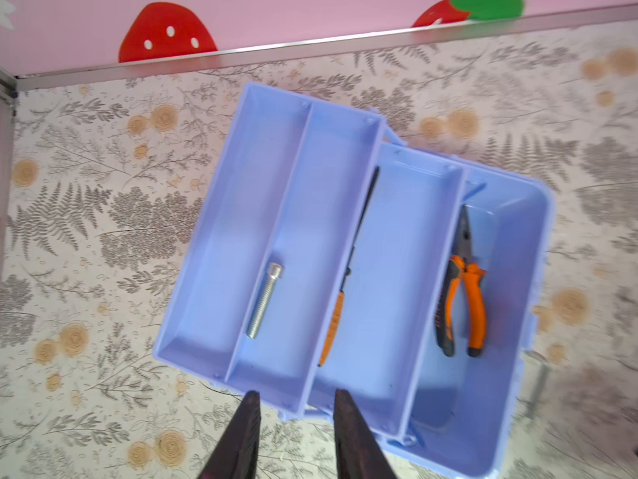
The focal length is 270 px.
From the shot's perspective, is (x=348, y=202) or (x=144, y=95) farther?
(x=144, y=95)

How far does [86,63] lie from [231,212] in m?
0.403

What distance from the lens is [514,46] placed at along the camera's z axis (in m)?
0.388

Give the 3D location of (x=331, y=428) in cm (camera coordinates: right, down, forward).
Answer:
(1.3, 20.7, 30.6)

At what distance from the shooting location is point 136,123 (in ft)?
1.219

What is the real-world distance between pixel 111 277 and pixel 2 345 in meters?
0.171

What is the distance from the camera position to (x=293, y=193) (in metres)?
0.236

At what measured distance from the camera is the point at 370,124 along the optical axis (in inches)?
9.12

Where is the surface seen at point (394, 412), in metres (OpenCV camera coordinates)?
(0.063, 0.137, 0.226)

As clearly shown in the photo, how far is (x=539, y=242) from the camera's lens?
270 mm

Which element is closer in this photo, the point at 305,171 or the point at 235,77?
the point at 305,171

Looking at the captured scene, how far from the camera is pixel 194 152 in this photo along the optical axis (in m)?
0.364

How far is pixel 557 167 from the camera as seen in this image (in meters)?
0.360

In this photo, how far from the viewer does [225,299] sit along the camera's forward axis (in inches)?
8.66

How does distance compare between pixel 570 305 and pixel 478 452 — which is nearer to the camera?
pixel 478 452

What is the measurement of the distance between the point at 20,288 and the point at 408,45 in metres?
0.621

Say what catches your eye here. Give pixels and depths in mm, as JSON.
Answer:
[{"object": "pliers", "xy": [477, 302], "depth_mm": 308}, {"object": "silver bolt", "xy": [264, 300], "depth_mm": 214}]

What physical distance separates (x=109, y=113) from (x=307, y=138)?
340 mm
